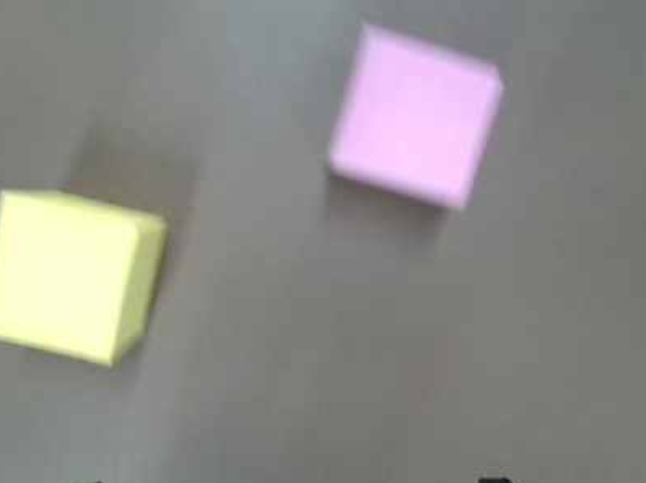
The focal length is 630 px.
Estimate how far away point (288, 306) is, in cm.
33.9
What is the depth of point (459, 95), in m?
0.273
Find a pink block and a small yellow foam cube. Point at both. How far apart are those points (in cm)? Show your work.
Pink block: at (419, 111), depth ≈ 27.4 cm
Small yellow foam cube: at (75, 262), depth ≈ 27.3 cm
Difference in the image plane ≈ 16.3 cm
Depth difference = 27.4 - 27.3 = 0.1 cm
Distance = √(difference in the image plane² + depth difference²) = √(16.3² + 0.1²) = 16.3 cm
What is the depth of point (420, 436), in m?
0.350
